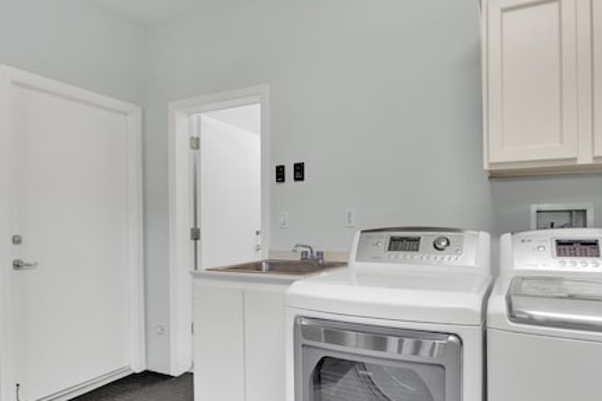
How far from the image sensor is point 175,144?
2.97 m

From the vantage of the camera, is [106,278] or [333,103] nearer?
[333,103]

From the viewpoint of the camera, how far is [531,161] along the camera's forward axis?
1.41 metres

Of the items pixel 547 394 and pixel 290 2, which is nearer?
pixel 547 394

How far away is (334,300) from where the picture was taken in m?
1.14

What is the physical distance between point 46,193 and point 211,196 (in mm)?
1062

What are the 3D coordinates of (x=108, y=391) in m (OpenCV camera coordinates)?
(-1.29, 1.33, 2.69)

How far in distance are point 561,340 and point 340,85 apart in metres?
1.82

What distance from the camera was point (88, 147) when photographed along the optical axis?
2.84m

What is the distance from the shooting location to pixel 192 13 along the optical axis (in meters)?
2.96

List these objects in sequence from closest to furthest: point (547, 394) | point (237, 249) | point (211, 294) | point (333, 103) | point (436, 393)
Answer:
1. point (547, 394)
2. point (436, 393)
3. point (211, 294)
4. point (333, 103)
5. point (237, 249)

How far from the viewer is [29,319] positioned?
97.9 inches

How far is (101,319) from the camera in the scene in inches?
112

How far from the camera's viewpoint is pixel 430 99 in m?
1.97

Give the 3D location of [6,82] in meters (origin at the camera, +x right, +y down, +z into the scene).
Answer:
(-1.62, -0.65, 2.42)

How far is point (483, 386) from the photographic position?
0.93 m

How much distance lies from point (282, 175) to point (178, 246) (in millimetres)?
1047

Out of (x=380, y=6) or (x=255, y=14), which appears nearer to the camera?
(x=380, y=6)

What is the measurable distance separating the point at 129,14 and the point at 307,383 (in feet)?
9.74

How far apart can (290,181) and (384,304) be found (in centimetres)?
147

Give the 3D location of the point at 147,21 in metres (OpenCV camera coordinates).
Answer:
(-1.12, -1.34, 3.15)

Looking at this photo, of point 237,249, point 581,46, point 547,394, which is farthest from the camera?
point 237,249

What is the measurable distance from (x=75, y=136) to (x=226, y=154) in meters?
1.08
